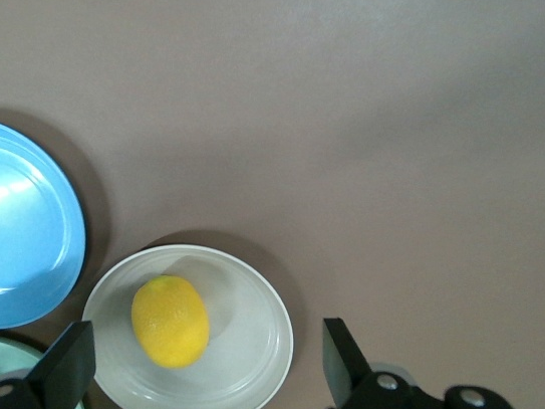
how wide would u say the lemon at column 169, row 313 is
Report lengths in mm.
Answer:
63
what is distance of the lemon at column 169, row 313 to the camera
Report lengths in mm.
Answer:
321
